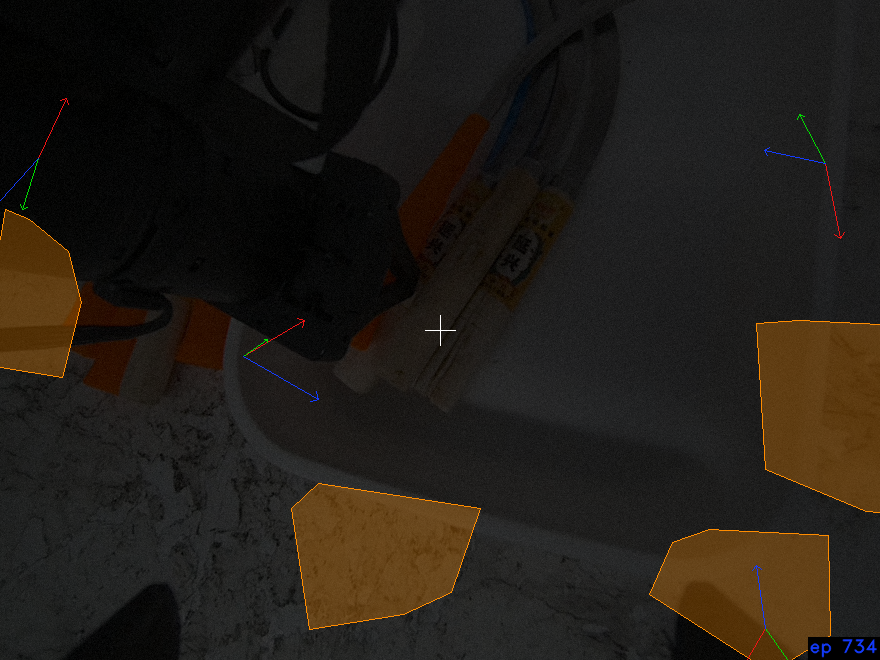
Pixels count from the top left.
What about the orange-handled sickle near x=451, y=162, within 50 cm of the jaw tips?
yes
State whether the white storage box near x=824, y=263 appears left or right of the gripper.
right
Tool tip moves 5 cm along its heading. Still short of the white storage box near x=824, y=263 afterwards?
yes
